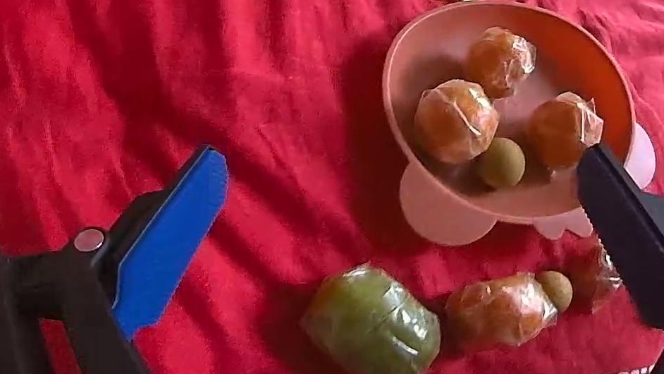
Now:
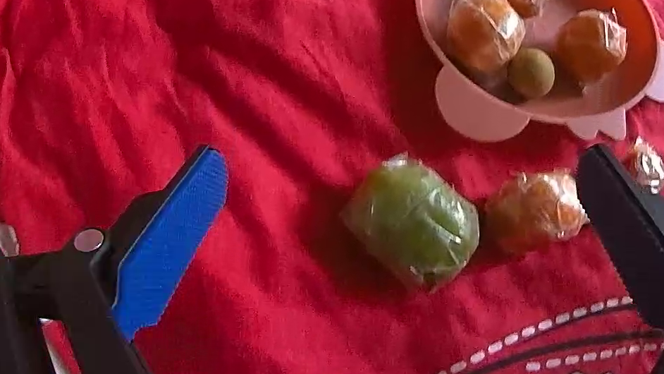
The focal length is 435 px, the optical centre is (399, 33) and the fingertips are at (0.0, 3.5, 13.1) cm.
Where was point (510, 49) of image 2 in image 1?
[481, 145]
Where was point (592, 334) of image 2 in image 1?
out of view
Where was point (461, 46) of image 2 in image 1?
[429, 137]
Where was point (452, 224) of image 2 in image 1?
[414, 339]
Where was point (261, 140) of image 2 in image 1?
[215, 236]
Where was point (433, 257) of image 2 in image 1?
[394, 370]
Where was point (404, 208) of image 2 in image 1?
[366, 326]
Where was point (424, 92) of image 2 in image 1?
[388, 190]
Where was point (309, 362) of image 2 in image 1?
out of view
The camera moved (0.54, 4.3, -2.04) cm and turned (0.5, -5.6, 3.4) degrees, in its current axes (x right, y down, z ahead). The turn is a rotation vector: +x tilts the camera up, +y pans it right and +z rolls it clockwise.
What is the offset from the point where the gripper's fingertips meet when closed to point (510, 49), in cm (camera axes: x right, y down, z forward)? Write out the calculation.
Match in image 1: (481, 145)
Lens distortion: small
With the camera's turn undone = (481, 145) rotated by (-0.5, 5.6, -3.4) degrees = (533, 145)
Disparity in y = 145 - 49 = 96 px
Pixels from centre = 145 - 33 = 112 px
Depth = (focal length × move down - pixels from centre × move ahead) / disparity = (435 × 4.3 - 112 × (-2.04)) / 96 = (1870.5 - (-228.48)) / 96 = 2098.98 / 96 = 21.9 cm
Right of the camera = (x - centre x) × depth / focal length = (510 - 399) × 21.9 / 435 = 5.6 cm
Down from the camera = (y - centre y) × depth / focal length = (49 - 33) × 21.9 / 435 = 0.8 cm
Offset = (right, down, depth) - fingertips = (5.6, 0.8, 21.9) - (0.0, 3.5, 13.1) = (5.6, -2.7, 8.8) cm
Between the fingers? no
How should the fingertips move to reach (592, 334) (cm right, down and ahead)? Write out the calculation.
Match in image 1: out of view, so can't triangulate
Depth by eye ≈ 14.8 cm
Right of the camera ≈ 8.8 cm
Down from the camera ≈ 13.7 cm
Offset = (right, down, depth) - fingertips = (8.8, 13.7, 14.8) - (0.0, 3.5, 13.1) = (8.8, 10.2, 1.7) cm
Between the fingers? no
